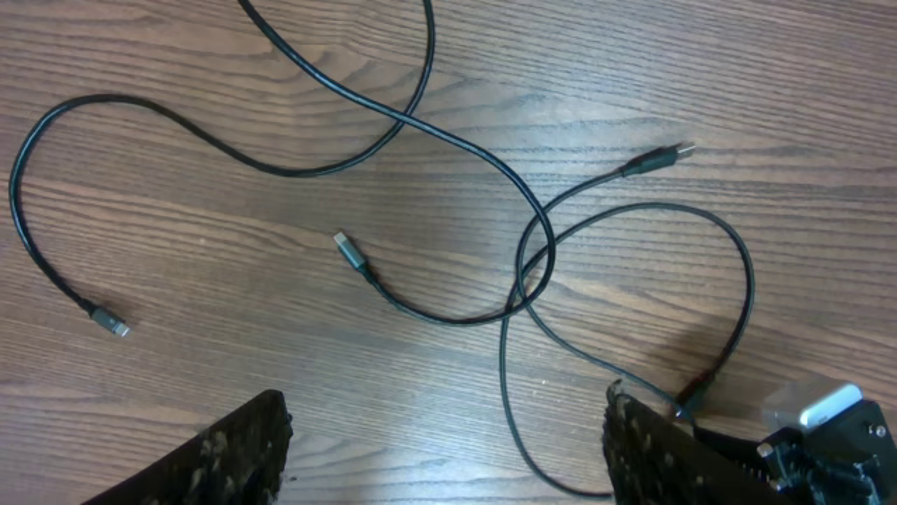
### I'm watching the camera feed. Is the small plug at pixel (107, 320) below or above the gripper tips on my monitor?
The small plug at pixel (107, 320) appears above the gripper tips in the picture.

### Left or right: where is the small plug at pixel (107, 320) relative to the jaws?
Should be left.

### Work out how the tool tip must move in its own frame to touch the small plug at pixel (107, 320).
You'd move 255 mm to the left, 121 mm down and 209 mm forward.

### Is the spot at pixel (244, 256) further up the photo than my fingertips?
Yes.

